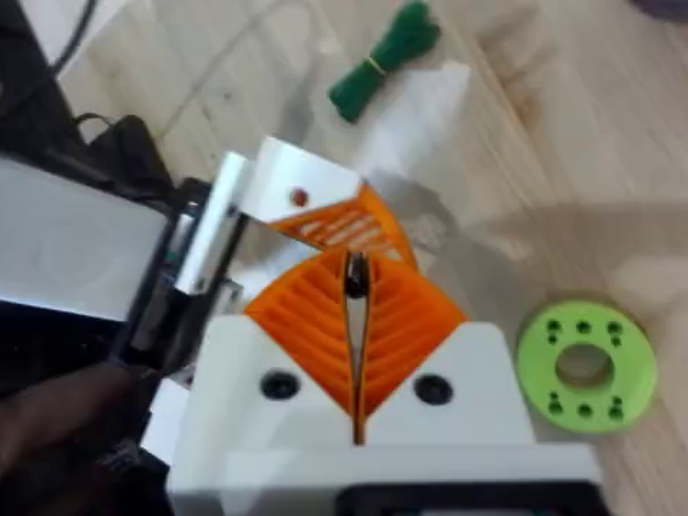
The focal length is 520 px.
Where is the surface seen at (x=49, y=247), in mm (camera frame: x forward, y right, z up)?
(220, -124, 5)

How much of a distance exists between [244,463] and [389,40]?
34.9 centimetres

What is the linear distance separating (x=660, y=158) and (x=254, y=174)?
0.272 meters

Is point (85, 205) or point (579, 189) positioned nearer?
point (85, 205)

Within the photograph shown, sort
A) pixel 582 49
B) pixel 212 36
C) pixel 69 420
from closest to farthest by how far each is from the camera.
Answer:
pixel 582 49 → pixel 212 36 → pixel 69 420

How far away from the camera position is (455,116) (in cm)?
39.0

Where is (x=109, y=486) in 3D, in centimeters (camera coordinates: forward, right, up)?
(143.8, -64.1, -62.6)

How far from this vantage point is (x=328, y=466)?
94mm

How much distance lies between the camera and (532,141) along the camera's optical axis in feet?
1.224

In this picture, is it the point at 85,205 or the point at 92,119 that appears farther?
the point at 92,119

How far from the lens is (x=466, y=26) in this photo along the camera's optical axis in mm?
382

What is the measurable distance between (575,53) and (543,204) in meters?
0.105

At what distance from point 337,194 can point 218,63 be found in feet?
0.889

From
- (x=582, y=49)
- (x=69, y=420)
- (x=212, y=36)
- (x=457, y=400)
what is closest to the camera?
(x=457, y=400)

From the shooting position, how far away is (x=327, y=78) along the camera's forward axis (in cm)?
42.0

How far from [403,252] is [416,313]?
4.16 inches

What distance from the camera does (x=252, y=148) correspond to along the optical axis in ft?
1.467

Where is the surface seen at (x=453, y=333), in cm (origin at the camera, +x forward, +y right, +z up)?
(13.1, 2.7, -1.9)

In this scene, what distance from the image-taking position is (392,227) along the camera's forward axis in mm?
248

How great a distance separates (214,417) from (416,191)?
1.046ft

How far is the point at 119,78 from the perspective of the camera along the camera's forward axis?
1.603ft

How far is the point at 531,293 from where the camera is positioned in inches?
14.99

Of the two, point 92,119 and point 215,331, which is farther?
point 92,119
